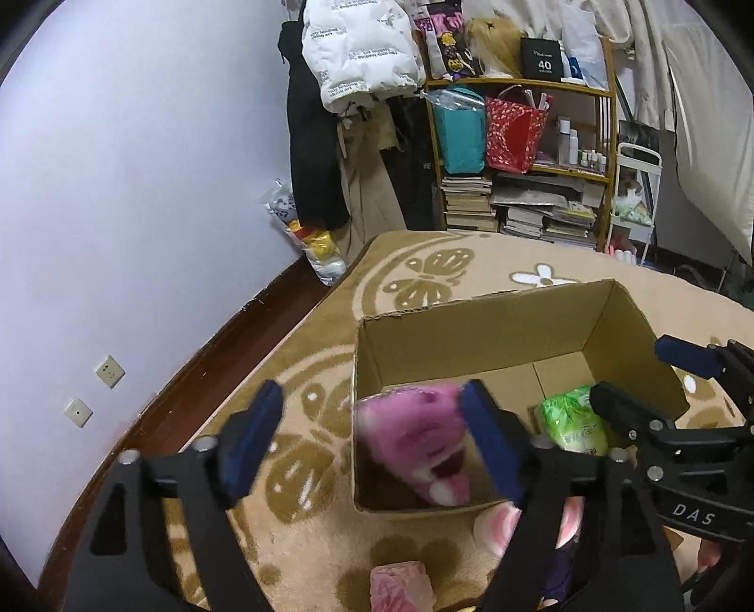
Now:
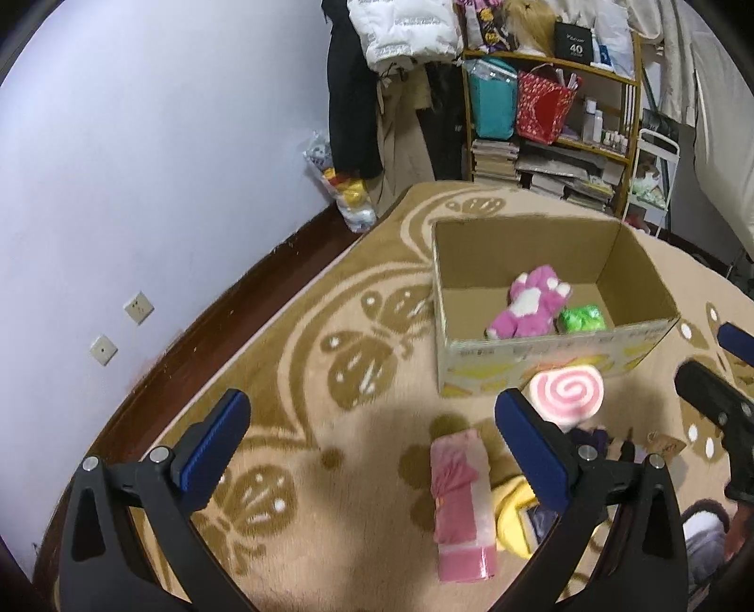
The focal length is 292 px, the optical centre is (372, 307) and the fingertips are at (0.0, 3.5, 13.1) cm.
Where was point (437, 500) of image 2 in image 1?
out of view
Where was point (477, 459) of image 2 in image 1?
[417, 597]
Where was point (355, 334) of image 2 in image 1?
[294, 438]
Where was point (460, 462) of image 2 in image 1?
[398, 597]
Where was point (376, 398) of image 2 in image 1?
[312, 516]
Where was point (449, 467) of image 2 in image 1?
[386, 601]
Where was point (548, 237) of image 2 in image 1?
[518, 311]
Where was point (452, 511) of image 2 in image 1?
out of view
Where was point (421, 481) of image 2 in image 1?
[360, 606]
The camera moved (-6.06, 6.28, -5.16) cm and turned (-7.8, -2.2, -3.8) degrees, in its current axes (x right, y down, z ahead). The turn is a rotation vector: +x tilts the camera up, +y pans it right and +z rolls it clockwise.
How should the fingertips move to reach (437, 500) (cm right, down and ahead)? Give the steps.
Match in image 1: out of view, so can't triangulate
Depth by eye ~ 19.7 cm
Right of the camera ~ 5.3 cm
Down from the camera ~ 15.9 cm
Offset = (right, down, depth) - fingertips = (5.3, 15.9, 19.7) - (0.0, 3.5, 13.1) = (5.3, 12.4, 6.6) cm
Would closing now pinch that exact spot? no
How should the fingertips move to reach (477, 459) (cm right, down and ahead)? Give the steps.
Match in image 1: (417, 597)
Lens distortion: too large to triangulate
Depth by eye ~ 20.3 cm
Right of the camera ~ 8.5 cm
Down from the camera ~ 12.4 cm
Offset = (right, down, depth) - fingertips = (8.5, 12.4, 20.3) - (0.0, 3.5, 13.1) = (8.5, 8.9, 7.2) cm
Would closing now pinch that exact spot? no
